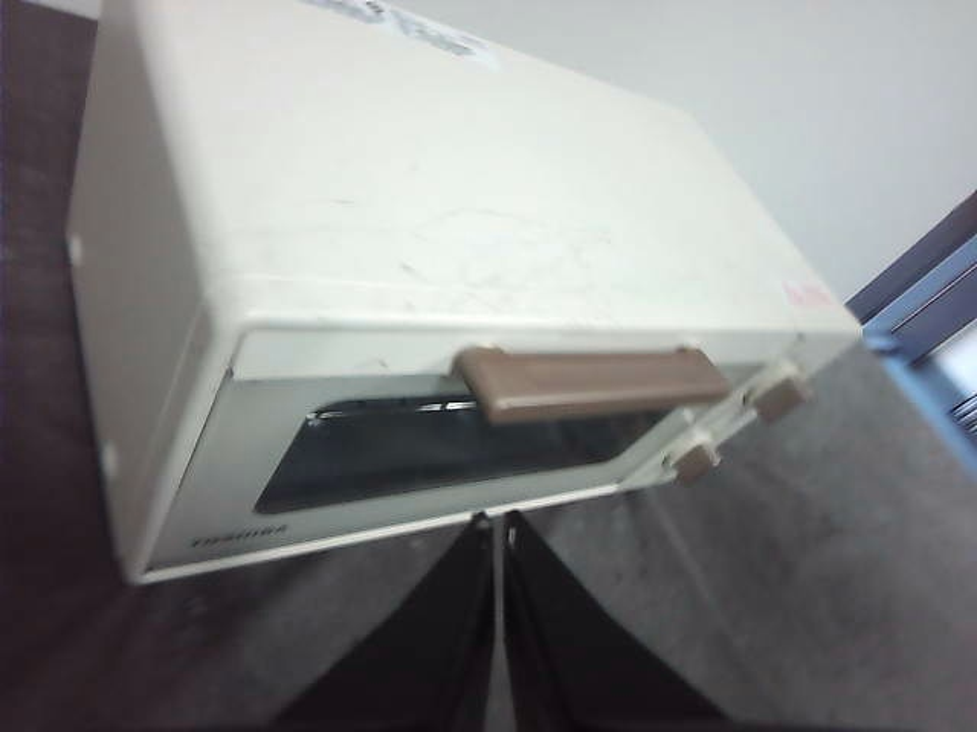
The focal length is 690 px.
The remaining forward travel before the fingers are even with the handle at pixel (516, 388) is 10.5 centimetres.
